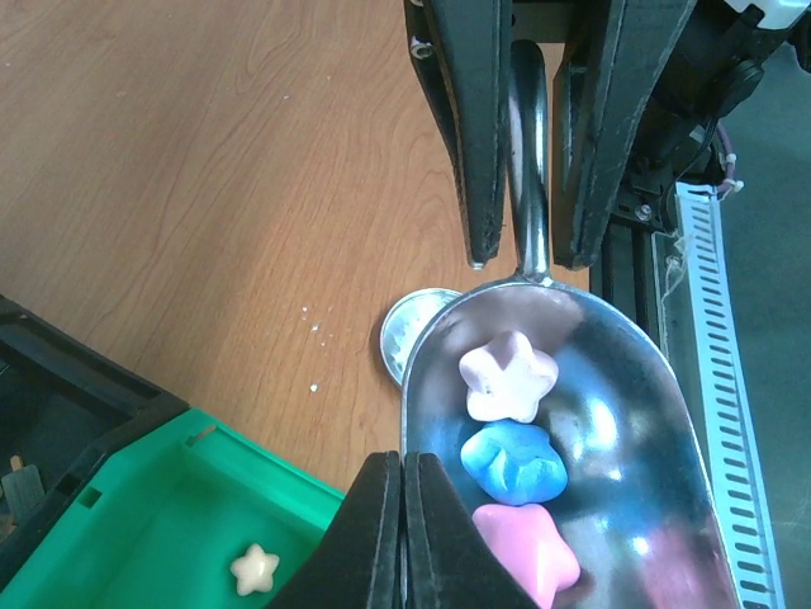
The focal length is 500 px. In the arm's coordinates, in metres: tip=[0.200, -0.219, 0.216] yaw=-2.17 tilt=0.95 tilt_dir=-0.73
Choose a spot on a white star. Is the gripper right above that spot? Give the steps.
White star: pixel (255, 567)
Spot straight below the gripper: (404, 485)
Offset right in the picture ≈ -0.040 m
Offset up in the picture ≈ -0.013 m
Picture right, in the arm's axes = (cos(yaw), sin(yaw)) = (cos(-2.17), sin(-2.17)) = (-0.564, -0.826)
Picture up, in the arm's axes = (-sin(yaw), cos(yaw)) = (0.826, -0.564)
Move = offset right * picture right + offset up * picture up = -0.040 * (-0.564, -0.826) + (-0.013) * (0.826, -0.564) = (0.012, 0.040) m
Target = tip + move = (0.200, -0.219) + (0.012, 0.040) = (0.212, -0.179) m
Distance to move = sqrt(0.012^2 + 0.040^2) = 0.042 m
Lined up (within 0.02 m)? 0.042 >= 0.02, so no
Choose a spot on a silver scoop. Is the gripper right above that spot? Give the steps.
Silver scoop: pixel (635, 513)
Spot straight below the gripper: (404, 485)
Offset right in the picture ≈ 0.049 m
Offset up in the picture ≈ -0.004 m
Picture right, in the arm's axes = (cos(yaw), sin(yaw)) = (cos(-2.17), sin(-2.17)) = (-0.564, -0.826)
Picture up, in the arm's axes = (-sin(yaw), cos(yaw)) = (0.826, -0.564)
Move = offset right * picture right + offset up * picture up = 0.049 * (-0.564, -0.826) + (-0.004) * (0.826, -0.564) = (-0.031, -0.038) m
Target = tip + move = (0.200, -0.219) + (-0.031, -0.038) = (0.169, -0.257) m
Distance to move = sqrt((-0.031)^2 + (-0.038)^2) = 0.049 m
Lined up (within 0.02 m)? 0.049 >= 0.02, so no
